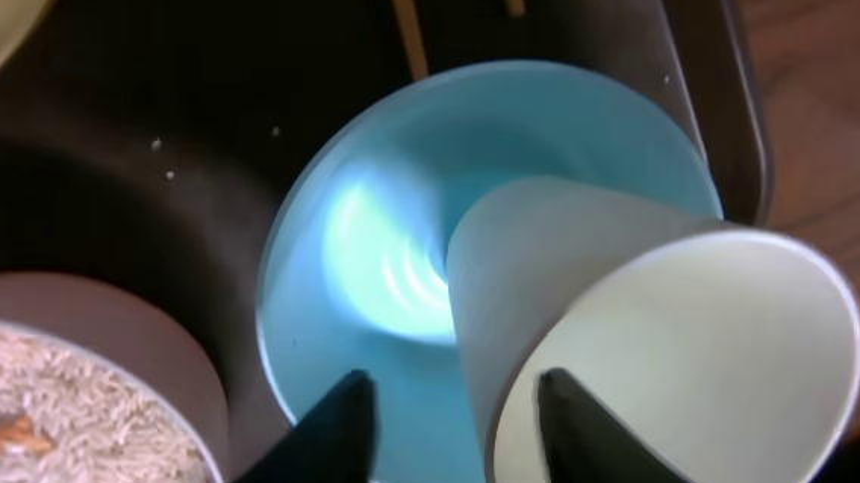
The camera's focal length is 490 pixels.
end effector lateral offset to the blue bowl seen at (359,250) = left by 0.027 m
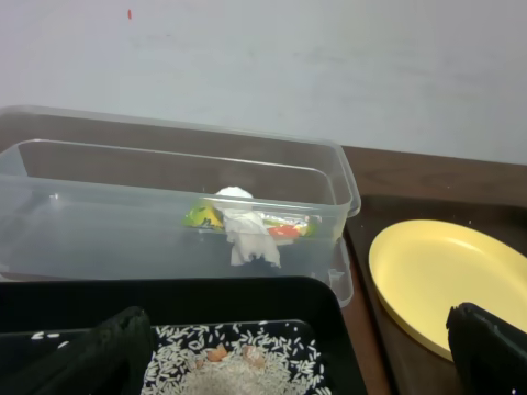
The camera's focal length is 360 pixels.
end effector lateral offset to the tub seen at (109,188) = left by 0.123 m
